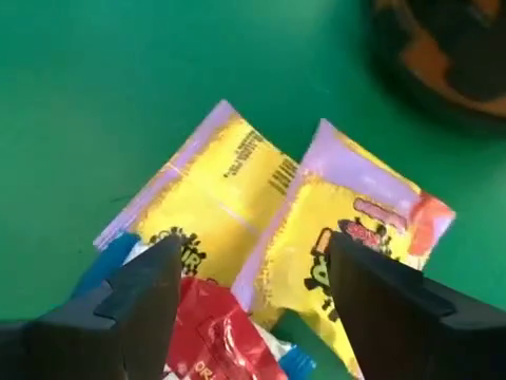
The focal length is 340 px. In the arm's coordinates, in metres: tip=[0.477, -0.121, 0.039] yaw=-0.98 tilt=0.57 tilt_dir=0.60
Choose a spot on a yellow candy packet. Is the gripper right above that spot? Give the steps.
Yellow candy packet: at (211, 198)
Spot straight below the gripper: (252, 252)
Offset right in the image ≈ -0.017 m
Offset up in the image ≈ 0.023 m
Image right, in the arm's axes = (cos(yaw), sin(yaw)) = (cos(-0.98), sin(-0.98)) = (0.557, -0.830)
Image up, in the arm's axes = (-sin(yaw), cos(yaw)) = (0.830, 0.557)
Move = offset right × image right + offset up × image up = -0.017 × (0.557, -0.830) + 0.023 × (0.830, 0.557) = (0.010, 0.027) m
Goal = tip + move = (0.477, -0.121) + (0.010, 0.027) = (0.487, -0.094) m
Length of the move = √(0.010² + 0.027²) = 0.029 m
Lined up (within 0.02 m)? 0.029 ≥ 0.02, so no
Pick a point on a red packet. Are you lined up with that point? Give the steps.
Red packet: at (217, 352)
Spot straight below the gripper: (252, 252)
Offset right in the image ≈ -0.014 m
Offset up in the image ≈ -0.035 m
Image right, in the arm's axes = (cos(yaw), sin(yaw)) = (cos(-0.98), sin(-0.98)) = (0.557, -0.830)
Image up, in the arm's axes = (-sin(yaw), cos(yaw)) = (0.830, 0.557)
Move = offset right × image right + offset up × image up = -0.014 × (0.557, -0.830) + (-0.035) × (0.830, 0.557) = (-0.037, -0.008) m
Goal = tip + move = (0.477, -0.121) + (-0.037, -0.008) = (0.440, -0.129) m
Length of the move = √((-0.037)² + (-0.008)²) = 0.038 m
Lined up (within 0.02 m)? 0.038 ≥ 0.02, so no
